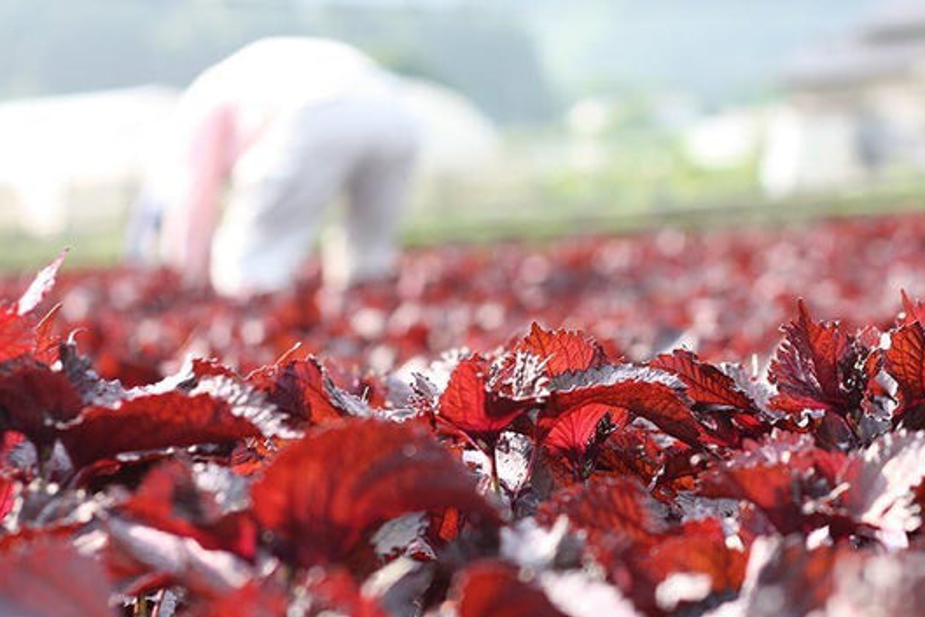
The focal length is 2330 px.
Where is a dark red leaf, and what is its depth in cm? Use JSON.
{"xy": [355, 486], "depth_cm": 85.9}
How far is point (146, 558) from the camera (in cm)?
86.9
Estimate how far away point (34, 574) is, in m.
0.835
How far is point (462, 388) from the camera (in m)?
0.948
